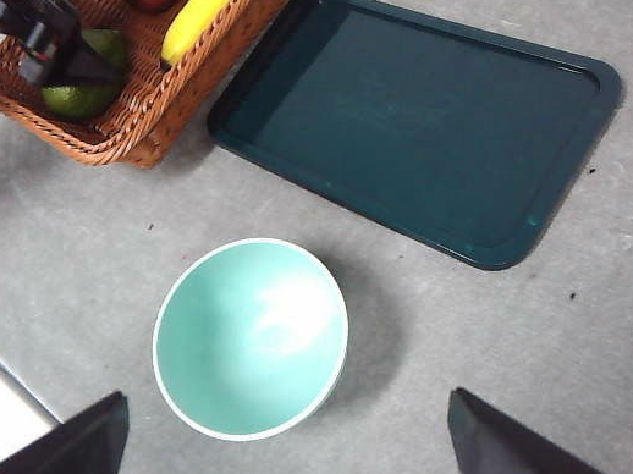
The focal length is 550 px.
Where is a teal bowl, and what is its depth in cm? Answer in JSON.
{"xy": [252, 326], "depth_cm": 37.8}
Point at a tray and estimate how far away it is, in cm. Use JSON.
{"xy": [451, 131], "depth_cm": 38.5}
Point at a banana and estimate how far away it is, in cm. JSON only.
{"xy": [196, 7], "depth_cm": 43.5}
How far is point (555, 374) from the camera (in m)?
0.313
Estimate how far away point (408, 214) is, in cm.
37.1
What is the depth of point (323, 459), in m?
0.335
